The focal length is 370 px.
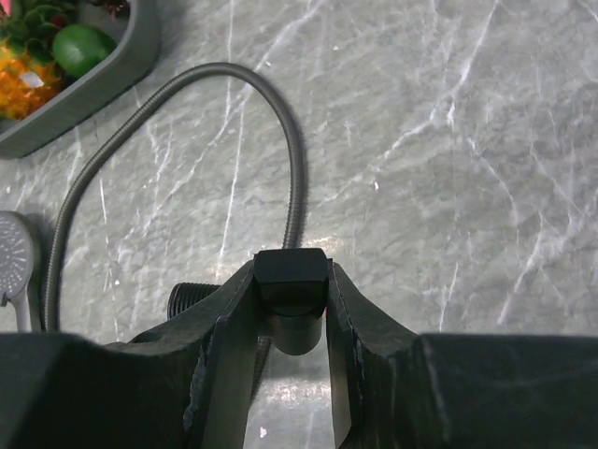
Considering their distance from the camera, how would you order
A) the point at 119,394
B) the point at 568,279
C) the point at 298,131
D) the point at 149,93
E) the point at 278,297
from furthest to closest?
the point at 149,93 > the point at 298,131 > the point at 568,279 > the point at 278,297 > the point at 119,394

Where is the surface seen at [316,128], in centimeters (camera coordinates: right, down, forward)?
(1.0, -9.6, 37.6)

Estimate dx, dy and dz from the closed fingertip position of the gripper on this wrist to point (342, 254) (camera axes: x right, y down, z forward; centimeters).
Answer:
(4.0, 1.2, 20.3)

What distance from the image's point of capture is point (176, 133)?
0.439 m

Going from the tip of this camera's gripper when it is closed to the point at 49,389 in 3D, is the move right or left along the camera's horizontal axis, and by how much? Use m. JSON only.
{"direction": "left", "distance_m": 0.017}

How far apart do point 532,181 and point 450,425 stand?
1.087 ft

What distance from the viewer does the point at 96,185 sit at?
0.475 m

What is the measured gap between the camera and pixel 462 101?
330 mm

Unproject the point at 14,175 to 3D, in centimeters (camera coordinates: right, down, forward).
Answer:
(-43.0, -6.9, 53.5)

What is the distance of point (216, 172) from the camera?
1.355ft

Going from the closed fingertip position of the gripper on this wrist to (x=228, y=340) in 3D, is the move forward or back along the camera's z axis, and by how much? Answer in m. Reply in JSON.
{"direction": "back", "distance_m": 0.069}

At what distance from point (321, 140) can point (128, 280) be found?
28.3cm

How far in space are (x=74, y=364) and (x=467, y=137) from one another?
34.7 centimetres

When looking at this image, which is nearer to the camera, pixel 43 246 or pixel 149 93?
pixel 149 93

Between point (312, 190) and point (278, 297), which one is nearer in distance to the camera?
point (278, 297)

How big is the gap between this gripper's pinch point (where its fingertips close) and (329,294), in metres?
0.040

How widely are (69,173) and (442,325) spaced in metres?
0.500

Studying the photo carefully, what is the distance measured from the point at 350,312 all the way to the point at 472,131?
290 millimetres

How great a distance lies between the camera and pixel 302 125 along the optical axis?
382mm

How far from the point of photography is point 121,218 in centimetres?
45.4

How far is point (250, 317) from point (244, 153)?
31.4 centimetres

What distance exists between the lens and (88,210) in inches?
18.72

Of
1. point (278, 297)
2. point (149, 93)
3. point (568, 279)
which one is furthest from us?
point (149, 93)

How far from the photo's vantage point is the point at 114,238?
1.492 ft

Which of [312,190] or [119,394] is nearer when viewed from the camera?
[119,394]

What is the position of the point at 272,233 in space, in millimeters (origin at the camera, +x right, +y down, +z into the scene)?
(-35, 11, 380)

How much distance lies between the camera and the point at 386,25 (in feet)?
1.190
